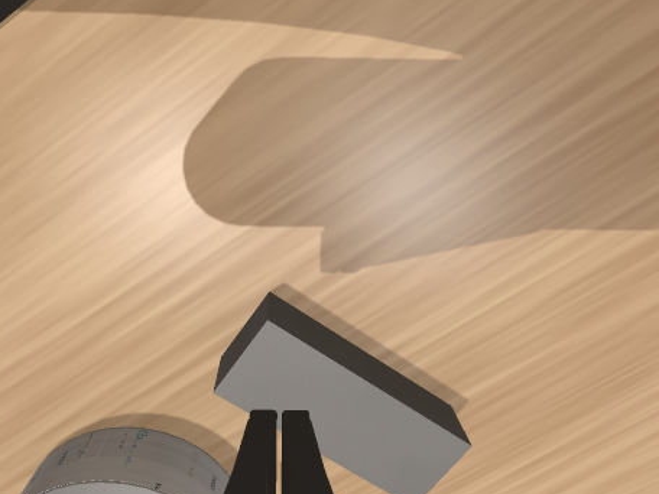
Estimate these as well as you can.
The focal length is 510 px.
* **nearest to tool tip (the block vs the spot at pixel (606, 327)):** block
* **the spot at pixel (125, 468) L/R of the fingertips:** left
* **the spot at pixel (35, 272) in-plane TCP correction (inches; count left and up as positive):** (3, 0)
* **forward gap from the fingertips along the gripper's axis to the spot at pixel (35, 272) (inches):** 3
